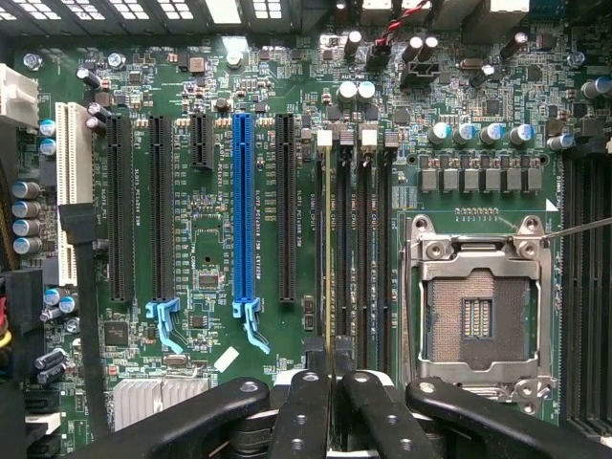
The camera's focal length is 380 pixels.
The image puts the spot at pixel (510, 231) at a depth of 0.189 m.
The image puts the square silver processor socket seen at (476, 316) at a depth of 0.188 m.
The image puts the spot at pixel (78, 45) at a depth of 0.186 m.
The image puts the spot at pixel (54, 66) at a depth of 0.186 m.
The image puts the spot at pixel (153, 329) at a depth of 0.189 m.
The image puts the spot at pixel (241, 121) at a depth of 0.180 m.
